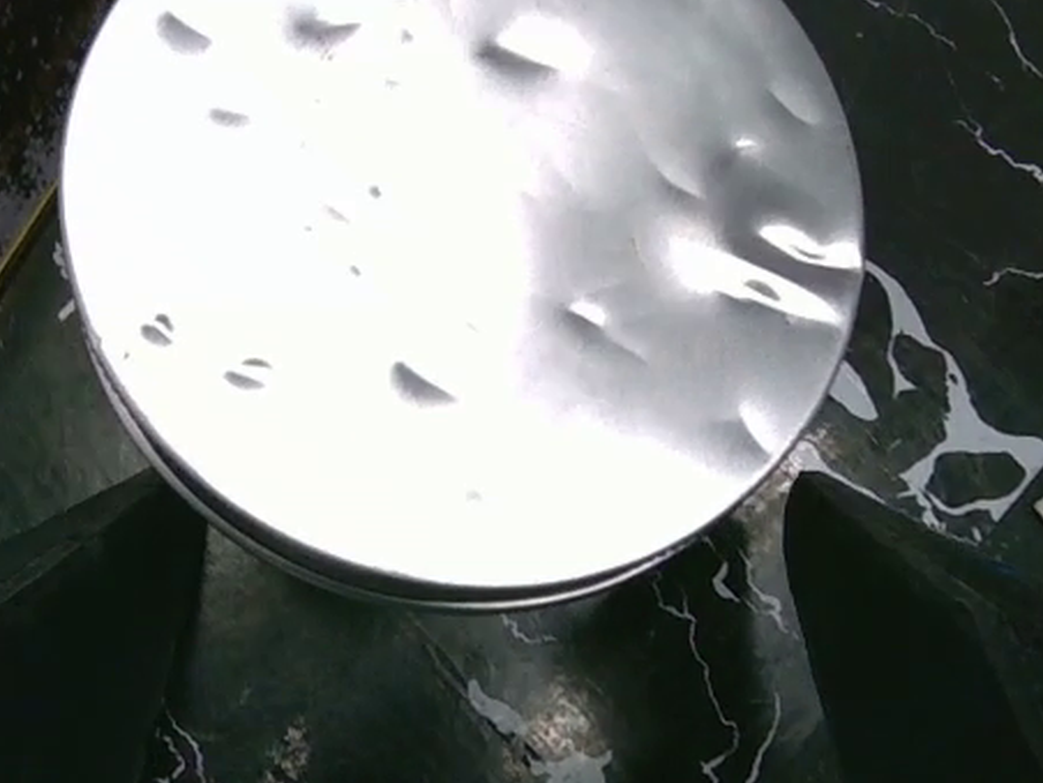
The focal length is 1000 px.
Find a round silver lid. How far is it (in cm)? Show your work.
Position in the image: (462, 181)
Edge pixels: (63, 164), (860, 274)
Size in the image = sqrt((860 - 63)^2 + (274 - 164)^2) = 805 px
Physical size: about 8.0 cm
Distance from the camera = focal length * physical size / size in the image = 1000 * 8.0 / 805 = 9.9 cm
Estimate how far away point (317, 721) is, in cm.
14.8
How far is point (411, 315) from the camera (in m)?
0.096
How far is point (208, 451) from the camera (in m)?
0.090
